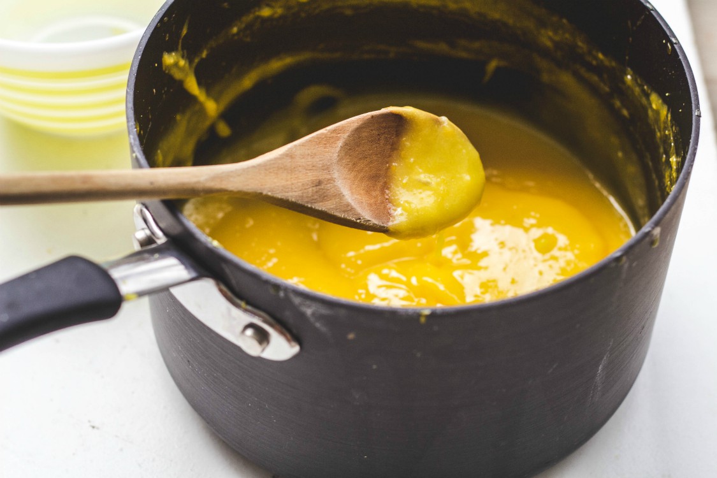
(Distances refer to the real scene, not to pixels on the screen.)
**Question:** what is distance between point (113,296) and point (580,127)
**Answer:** about 0.258 m

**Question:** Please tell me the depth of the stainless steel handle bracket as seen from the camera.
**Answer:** about 0.398 m

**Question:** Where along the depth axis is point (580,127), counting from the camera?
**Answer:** about 0.559 m

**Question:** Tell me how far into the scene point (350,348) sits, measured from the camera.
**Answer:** about 0.387 m

